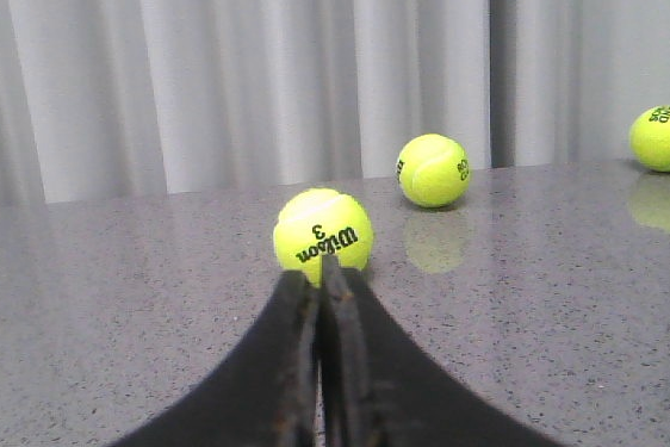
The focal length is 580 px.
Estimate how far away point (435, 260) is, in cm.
42.6
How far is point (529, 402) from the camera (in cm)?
26.7
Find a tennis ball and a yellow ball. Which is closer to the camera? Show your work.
Tennis ball: pixel (322, 221), depth ≈ 37.3 cm
Yellow ball: pixel (433, 165), depth ≈ 51.4 cm
Comparison: 37.3 < 51.4
Answer: tennis ball
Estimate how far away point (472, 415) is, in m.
0.07
